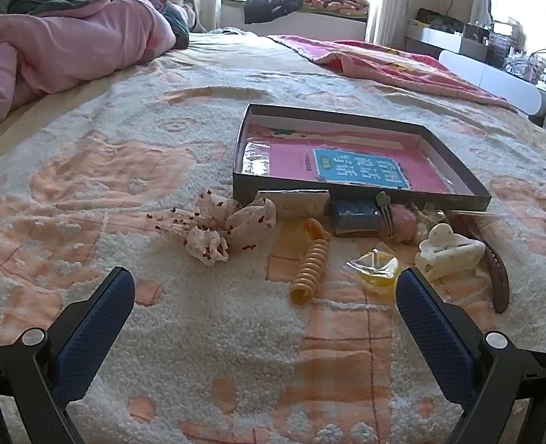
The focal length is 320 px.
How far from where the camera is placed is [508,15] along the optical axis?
5.233 ft

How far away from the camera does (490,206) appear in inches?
14.48

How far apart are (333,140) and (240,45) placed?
3.353ft

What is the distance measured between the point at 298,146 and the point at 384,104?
1.238ft

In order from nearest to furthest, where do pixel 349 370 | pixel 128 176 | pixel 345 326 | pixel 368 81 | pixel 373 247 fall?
pixel 349 370 → pixel 345 326 → pixel 373 247 → pixel 128 176 → pixel 368 81

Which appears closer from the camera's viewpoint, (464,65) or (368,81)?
(368,81)

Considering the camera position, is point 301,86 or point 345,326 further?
point 301,86

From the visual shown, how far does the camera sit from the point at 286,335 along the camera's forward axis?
0.199m

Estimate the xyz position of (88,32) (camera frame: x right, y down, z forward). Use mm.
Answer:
(-458, -456, 590)

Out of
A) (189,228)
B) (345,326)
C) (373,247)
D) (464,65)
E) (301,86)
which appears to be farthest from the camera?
(464,65)

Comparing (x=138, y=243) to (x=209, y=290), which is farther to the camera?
(x=138, y=243)

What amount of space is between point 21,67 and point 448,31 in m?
3.148

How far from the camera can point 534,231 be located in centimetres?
31.9

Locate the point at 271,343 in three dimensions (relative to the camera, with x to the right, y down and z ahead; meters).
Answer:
(0.000, 0.078, 0.194)

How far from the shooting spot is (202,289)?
0.222m

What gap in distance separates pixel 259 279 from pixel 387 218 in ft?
0.445

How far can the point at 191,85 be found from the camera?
66.3 centimetres

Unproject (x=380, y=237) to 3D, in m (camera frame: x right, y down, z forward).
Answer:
(0.103, 0.016, 0.297)

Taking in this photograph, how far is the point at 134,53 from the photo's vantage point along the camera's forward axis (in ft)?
2.496

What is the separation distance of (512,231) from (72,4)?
1.019 meters

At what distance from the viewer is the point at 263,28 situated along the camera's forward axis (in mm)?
2484

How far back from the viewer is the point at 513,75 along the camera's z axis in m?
1.467

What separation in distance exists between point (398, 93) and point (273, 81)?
0.325 meters
